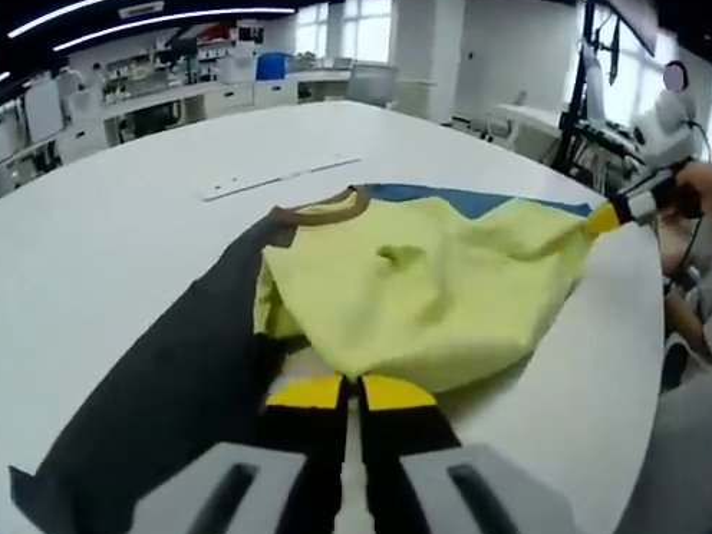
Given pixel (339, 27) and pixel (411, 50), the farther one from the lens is pixel (339, 27).
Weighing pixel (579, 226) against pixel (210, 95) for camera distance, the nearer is pixel (579, 226).
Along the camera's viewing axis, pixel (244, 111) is 2.0 metres out.
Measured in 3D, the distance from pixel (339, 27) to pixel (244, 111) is 4.5 metres.
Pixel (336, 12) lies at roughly 4.5 metres from the camera.
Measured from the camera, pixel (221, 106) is 1.9 metres away.
